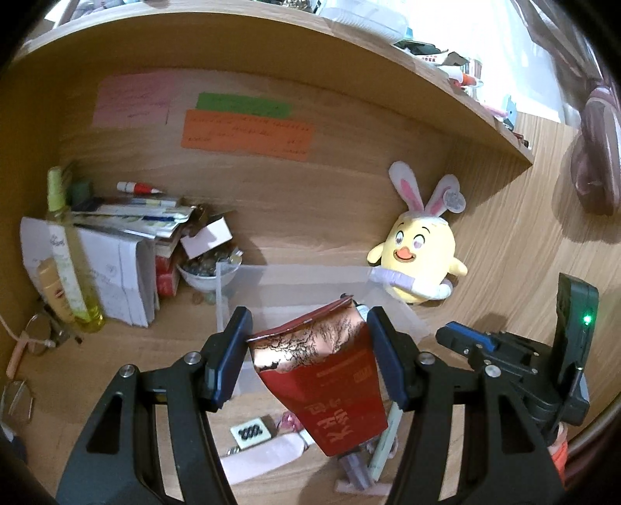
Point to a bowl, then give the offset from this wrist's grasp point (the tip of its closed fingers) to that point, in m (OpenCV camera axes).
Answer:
(208, 274), offset (-0.146, -0.001, 0.189)

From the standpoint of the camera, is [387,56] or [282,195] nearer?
[387,56]

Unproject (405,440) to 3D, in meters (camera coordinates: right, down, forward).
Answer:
(0.113, 0.225, 0.200)

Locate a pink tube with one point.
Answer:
(264, 458)

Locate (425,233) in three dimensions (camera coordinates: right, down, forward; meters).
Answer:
(0.210, -0.032, 0.398)

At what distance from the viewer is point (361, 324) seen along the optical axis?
0.107 meters

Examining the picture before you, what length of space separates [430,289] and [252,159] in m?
0.373

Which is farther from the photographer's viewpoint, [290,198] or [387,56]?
[290,198]

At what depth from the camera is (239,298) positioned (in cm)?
34.6

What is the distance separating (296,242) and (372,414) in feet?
1.188

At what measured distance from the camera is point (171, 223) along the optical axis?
255 mm

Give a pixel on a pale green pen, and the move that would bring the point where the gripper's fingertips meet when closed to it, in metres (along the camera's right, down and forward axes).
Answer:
(382, 439), offset (0.078, 0.169, 0.059)

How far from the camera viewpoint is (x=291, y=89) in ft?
1.033

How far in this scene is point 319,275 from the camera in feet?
1.221

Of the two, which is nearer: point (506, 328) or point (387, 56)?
point (387, 56)

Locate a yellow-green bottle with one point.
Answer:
(68,264)

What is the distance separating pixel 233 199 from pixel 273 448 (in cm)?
36.2

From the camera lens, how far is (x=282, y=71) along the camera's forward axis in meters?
0.257

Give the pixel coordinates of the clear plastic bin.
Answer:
(295,269)

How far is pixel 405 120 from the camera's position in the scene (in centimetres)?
39.1

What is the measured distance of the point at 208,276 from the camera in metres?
0.321

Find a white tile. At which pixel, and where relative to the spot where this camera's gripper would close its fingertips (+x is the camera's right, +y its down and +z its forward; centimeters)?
(250, 429), offset (-5.8, 14.0, 4.9)

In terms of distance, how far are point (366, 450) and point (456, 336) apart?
155 mm
